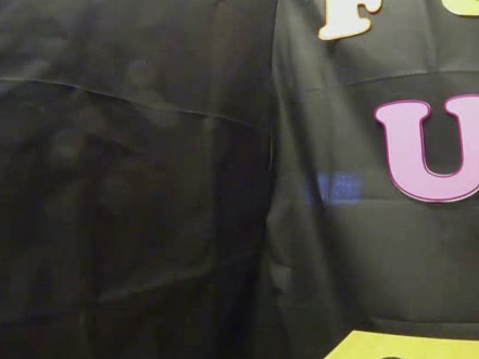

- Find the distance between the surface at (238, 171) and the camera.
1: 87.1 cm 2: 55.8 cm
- 1
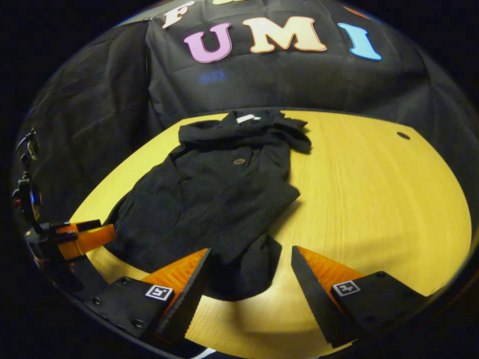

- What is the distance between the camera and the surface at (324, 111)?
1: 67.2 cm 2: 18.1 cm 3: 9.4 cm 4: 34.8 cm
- 1
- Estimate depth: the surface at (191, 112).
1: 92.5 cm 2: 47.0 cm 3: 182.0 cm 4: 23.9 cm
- 1
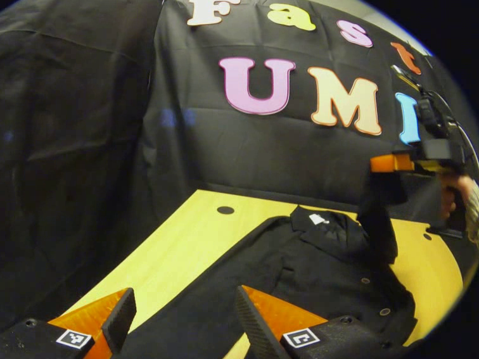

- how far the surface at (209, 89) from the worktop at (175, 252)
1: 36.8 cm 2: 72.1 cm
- 2
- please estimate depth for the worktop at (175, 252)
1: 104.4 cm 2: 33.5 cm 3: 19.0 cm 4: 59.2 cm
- 2
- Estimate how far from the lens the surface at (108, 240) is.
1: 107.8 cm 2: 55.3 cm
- 2
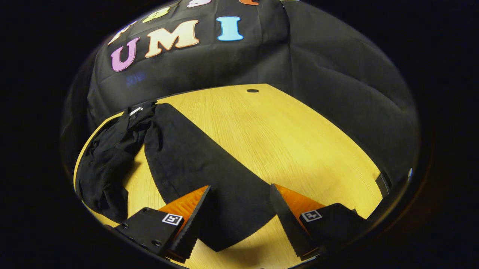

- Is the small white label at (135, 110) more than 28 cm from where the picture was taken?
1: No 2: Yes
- 2
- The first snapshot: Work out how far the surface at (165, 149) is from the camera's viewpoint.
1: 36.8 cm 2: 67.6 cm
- 2
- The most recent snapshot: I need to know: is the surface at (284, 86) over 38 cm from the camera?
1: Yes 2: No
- 1
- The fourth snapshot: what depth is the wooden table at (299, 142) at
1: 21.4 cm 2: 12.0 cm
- 1
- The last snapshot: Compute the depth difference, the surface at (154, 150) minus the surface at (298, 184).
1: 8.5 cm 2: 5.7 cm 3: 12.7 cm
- 2
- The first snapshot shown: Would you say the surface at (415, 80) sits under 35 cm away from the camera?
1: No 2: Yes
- 1
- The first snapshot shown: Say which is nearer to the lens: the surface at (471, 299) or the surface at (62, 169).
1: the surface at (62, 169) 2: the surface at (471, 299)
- 1
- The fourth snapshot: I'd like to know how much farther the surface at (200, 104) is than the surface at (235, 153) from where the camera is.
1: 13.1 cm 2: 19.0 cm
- 2
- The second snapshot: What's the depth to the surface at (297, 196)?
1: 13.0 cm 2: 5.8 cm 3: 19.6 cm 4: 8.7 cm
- 3
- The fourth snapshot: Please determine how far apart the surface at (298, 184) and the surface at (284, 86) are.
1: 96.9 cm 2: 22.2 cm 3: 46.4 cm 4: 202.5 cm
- 1
